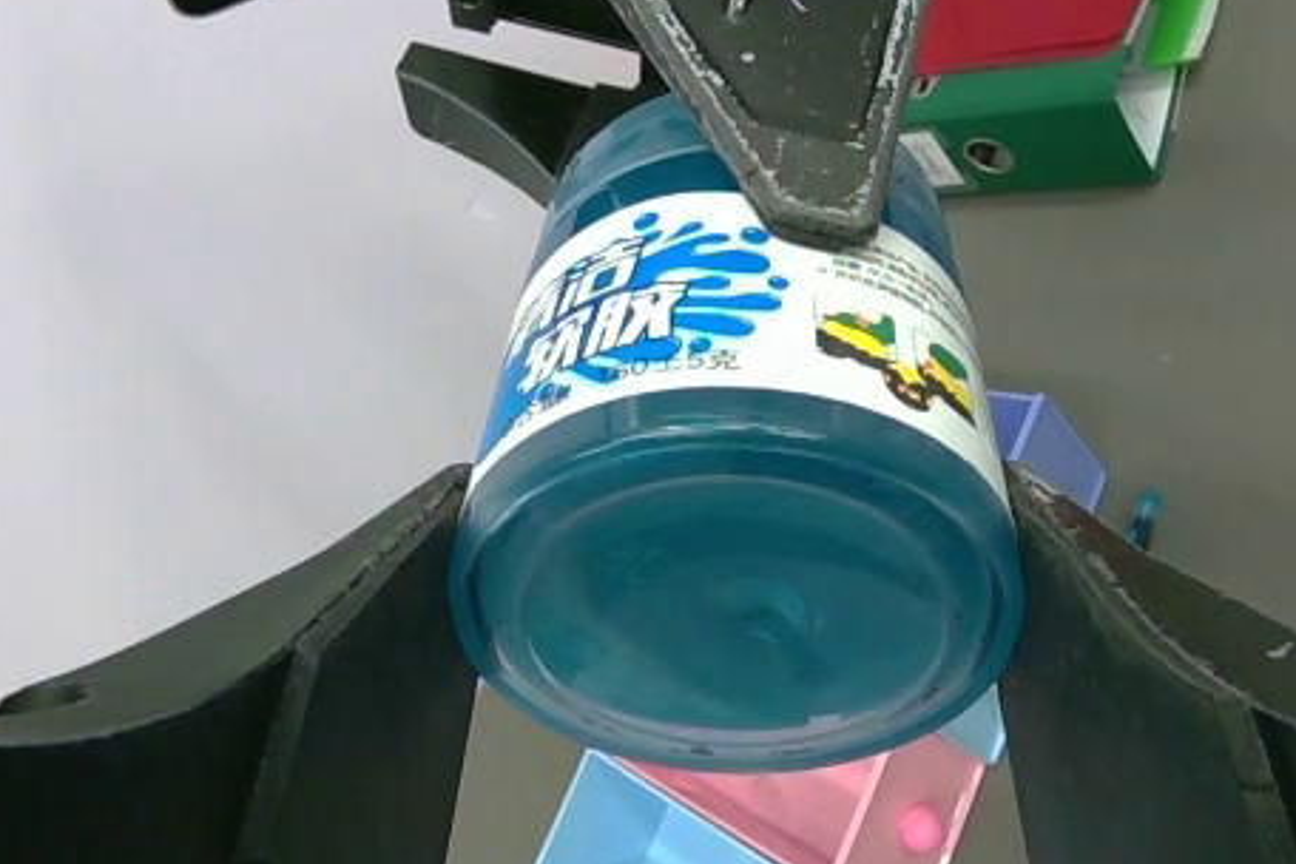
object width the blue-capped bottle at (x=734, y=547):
55 mm
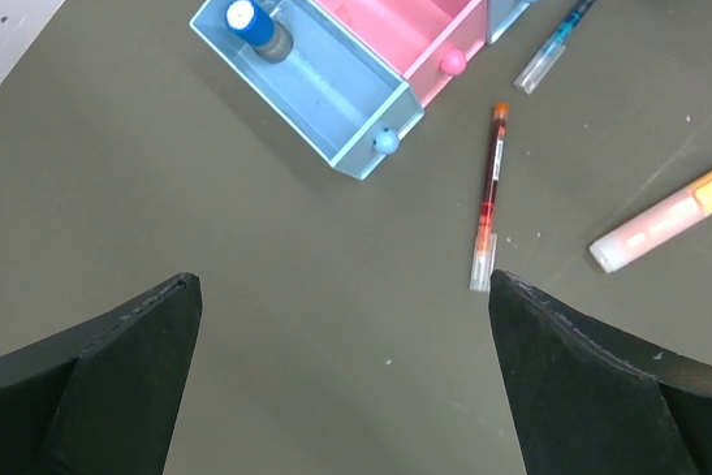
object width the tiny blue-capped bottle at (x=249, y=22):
26 mm
